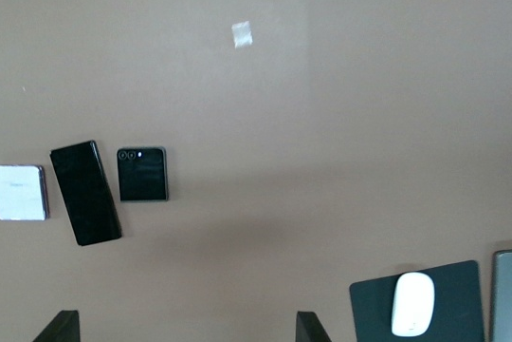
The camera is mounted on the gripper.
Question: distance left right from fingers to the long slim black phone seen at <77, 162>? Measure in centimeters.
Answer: 19.3 centimeters to the left.

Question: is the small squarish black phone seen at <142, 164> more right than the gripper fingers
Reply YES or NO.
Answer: NO.

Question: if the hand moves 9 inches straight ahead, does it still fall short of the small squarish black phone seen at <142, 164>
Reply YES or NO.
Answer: YES.

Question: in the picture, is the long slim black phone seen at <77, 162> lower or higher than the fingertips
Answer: Higher.

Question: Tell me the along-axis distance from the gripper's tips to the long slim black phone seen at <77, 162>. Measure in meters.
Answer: 0.395 meters.

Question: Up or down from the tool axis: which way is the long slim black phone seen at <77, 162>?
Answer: Up.

